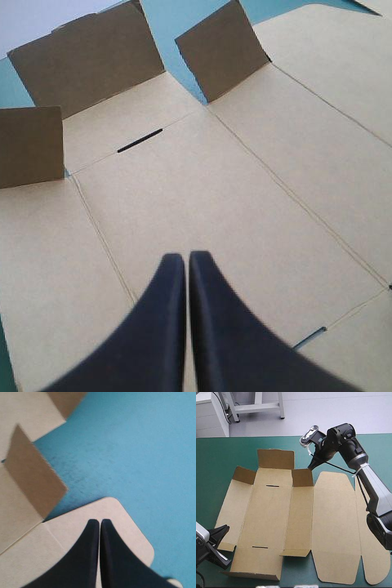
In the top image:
is the point at 163,23 further away than 2 m from cam
Yes or no?
no
Tell me the distance from the viewpoint to the box at pixel 250,197. [m] No need to be exact.
0.40 m
is the camera less than 0.8 m away from the point at 301,210
Yes or no?
yes
From the viewpoint of this shot, is the point at 122,333 under 0.2 m away? Yes or no?
yes
Check which of the point at 231,201 and the point at 348,363 is farther from the camera.
the point at 231,201
